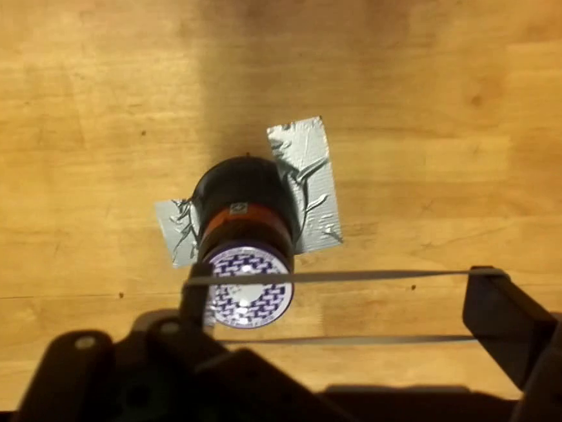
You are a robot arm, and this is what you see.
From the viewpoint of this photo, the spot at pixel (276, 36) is 0.381m away.
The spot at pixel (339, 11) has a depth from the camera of 0.376m.
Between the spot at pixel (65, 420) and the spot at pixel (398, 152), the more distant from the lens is the spot at pixel (398, 152).
